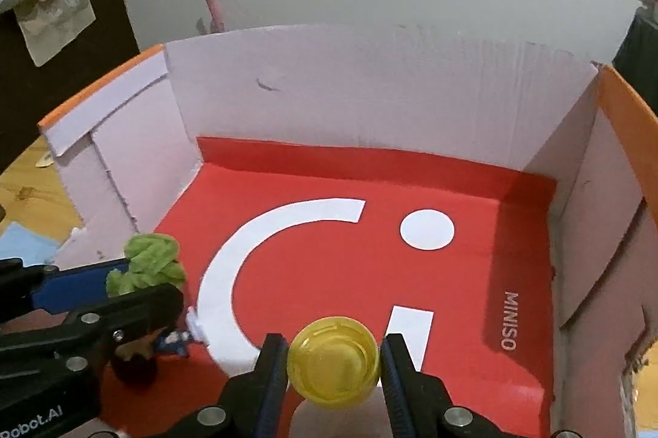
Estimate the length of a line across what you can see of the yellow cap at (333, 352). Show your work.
True size ~ 3.1 cm
Endpoints: (333, 316), (333, 408)
Size in the image = 408 - 316 = 92 px
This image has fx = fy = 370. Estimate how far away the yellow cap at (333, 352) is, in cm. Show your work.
Distance from the camera = focal length * true size / size in the image = 370 * 3.1 / 92 = 12.5 cm
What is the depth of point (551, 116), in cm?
15.9
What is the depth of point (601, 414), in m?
0.101
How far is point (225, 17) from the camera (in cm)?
100.6
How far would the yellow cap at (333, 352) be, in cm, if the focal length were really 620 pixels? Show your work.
Distance from the camera = focal length * true size / size in the image = 620 * 3.1 / 92 = 20.9 cm
